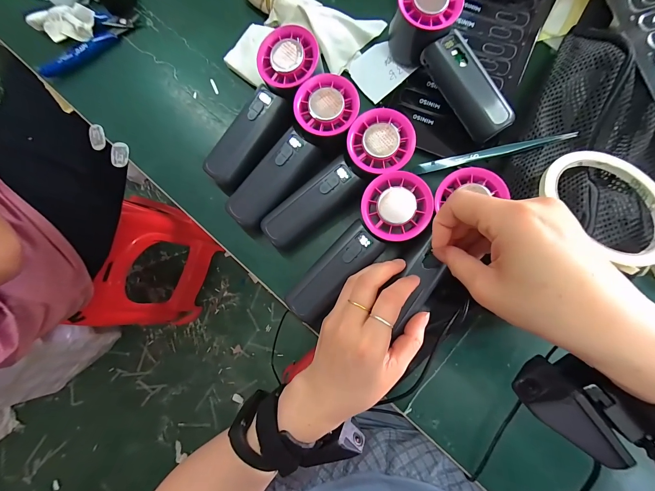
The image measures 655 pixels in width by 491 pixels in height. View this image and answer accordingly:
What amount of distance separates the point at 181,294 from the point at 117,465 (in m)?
0.665

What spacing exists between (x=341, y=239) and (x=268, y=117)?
13.8 cm

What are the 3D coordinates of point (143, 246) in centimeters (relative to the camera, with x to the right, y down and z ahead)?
(-45.3, 0.2, 67.5)

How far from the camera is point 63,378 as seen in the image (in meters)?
0.895

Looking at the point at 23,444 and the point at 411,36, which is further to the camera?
the point at 23,444

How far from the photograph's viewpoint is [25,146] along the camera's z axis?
389 millimetres

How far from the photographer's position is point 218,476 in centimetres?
25.4

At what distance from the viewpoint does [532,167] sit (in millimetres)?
232

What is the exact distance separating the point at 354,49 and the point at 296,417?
0.365 m

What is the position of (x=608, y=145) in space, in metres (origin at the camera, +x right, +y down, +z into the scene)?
(0.253, -0.090, 0.248)

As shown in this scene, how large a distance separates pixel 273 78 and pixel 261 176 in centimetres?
9.0

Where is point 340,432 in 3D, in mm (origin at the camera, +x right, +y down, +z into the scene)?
(12, 166, 245)

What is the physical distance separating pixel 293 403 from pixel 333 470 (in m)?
0.166

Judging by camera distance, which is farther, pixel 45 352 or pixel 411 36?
pixel 45 352

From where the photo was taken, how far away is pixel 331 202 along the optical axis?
0.252 meters

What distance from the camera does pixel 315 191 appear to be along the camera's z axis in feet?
0.819

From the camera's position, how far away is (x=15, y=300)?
1.263 ft

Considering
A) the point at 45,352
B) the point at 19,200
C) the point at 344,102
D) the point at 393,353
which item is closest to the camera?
the point at 393,353

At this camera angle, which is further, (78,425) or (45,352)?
(78,425)

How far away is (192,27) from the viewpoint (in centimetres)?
32.2

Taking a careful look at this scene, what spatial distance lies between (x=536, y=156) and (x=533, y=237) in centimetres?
13.6

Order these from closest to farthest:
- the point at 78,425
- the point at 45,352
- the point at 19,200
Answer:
1. the point at 19,200
2. the point at 45,352
3. the point at 78,425

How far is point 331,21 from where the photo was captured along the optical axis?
28.6 centimetres
